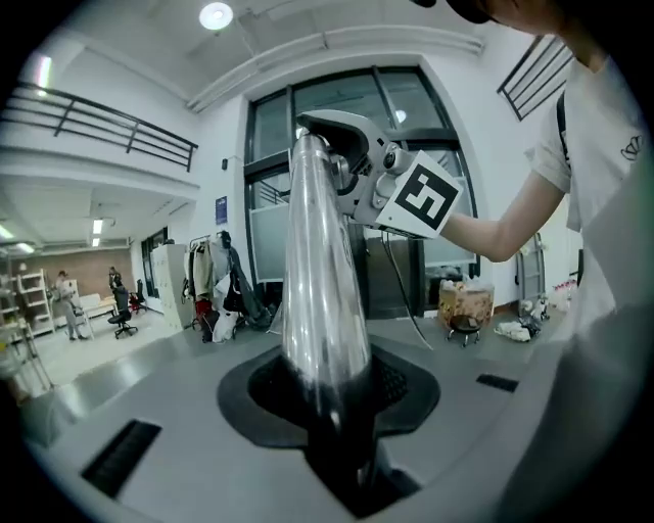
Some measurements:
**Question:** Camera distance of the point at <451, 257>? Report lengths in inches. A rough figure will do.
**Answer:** 74 inches

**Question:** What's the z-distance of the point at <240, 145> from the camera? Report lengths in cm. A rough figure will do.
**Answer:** 228 centimetres

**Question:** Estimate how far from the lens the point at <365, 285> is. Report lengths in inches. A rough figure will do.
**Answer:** 86 inches

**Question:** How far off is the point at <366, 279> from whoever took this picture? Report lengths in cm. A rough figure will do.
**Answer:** 218 centimetres

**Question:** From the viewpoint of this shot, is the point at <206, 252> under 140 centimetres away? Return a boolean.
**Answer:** false

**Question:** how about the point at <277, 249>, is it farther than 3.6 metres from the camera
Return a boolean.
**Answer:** false

